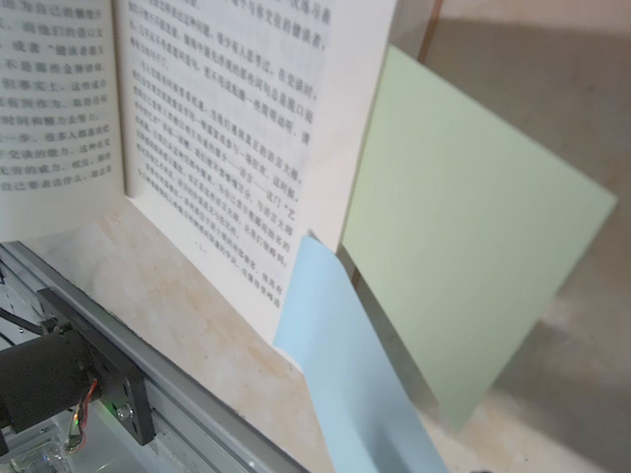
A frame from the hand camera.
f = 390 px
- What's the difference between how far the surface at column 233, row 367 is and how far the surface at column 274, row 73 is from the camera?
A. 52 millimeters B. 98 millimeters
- B
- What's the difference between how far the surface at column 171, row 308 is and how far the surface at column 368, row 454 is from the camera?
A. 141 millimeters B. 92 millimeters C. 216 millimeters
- A
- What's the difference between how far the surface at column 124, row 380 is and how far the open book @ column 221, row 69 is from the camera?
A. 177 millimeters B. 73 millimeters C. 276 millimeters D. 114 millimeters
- A
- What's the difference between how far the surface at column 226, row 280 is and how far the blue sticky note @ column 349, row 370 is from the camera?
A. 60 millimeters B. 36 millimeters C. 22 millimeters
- A
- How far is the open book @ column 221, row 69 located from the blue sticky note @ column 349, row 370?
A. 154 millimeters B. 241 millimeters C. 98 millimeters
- C
